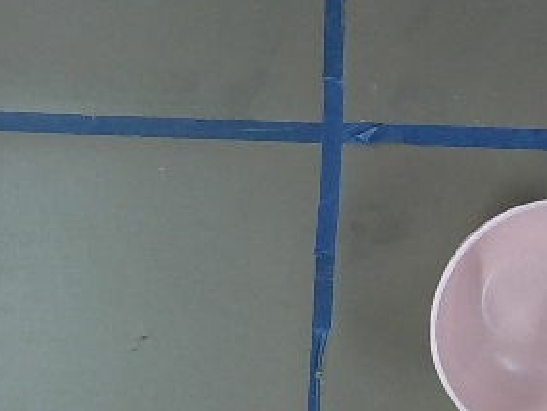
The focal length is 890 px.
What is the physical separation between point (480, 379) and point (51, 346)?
221mm

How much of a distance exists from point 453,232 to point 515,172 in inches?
1.68

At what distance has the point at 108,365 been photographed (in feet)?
1.528

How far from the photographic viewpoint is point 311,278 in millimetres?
457

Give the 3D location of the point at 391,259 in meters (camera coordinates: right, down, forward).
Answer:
(0.061, 0.028, 0.455)

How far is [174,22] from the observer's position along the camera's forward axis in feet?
1.452

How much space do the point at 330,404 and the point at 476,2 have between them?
0.708 ft

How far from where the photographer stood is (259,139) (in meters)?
0.449

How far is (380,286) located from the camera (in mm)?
457

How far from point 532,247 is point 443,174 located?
0.192 ft

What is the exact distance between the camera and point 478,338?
0.453 metres

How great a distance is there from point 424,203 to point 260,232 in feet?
0.276

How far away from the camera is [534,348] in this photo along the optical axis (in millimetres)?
455

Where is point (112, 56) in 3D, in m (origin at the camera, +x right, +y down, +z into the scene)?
(-0.078, -0.072, 0.446)

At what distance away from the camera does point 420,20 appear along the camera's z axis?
438 millimetres

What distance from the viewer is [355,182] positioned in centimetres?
45.0

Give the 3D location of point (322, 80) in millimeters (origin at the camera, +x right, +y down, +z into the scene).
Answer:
(24, -61, 444)

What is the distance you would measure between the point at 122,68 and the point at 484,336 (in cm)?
22.7
